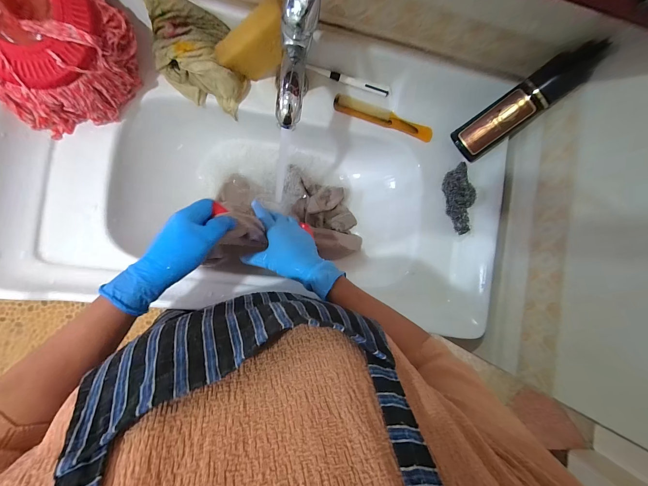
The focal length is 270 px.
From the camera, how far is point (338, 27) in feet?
1.372

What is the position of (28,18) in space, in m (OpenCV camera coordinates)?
(-0.365, -0.277, 0.337)

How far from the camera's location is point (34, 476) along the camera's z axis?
0.478 feet

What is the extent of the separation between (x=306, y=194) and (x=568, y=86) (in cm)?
47.1

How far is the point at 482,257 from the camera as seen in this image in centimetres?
50.1

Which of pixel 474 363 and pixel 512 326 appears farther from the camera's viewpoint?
pixel 474 363

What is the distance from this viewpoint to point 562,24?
0.400 m

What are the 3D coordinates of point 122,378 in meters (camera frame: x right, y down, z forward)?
(-0.136, 0.091, 0.184)

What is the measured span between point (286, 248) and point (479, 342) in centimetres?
44.2

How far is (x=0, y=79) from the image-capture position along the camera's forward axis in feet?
1.181

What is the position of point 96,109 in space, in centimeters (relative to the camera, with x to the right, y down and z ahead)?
(-34.1, -20.0, 40.8)

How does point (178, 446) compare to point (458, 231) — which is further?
point (458, 231)

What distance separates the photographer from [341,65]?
1.538 ft

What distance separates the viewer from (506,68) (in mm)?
463

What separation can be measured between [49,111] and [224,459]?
0.528 meters

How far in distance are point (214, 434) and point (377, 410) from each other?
0.095 m

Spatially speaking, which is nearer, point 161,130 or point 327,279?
point 327,279

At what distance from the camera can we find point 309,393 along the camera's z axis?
0.564 feet

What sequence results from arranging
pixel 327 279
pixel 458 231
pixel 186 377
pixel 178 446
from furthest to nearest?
pixel 458 231, pixel 327 279, pixel 186 377, pixel 178 446

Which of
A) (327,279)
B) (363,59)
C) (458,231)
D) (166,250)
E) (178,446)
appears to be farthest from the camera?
(458,231)

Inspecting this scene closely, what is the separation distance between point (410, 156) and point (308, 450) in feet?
1.626

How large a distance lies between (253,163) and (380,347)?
1.626ft

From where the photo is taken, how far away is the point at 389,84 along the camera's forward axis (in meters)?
0.498
